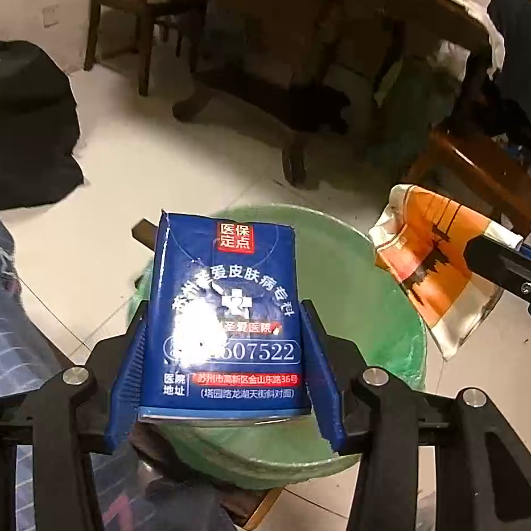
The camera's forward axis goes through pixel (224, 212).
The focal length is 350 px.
Question: From the gripper camera's point of view, where exactly is the packet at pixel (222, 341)? Please answer with x, y, z in mm using the axes x right, y down, z forward.
Answer: -1, 36, 100

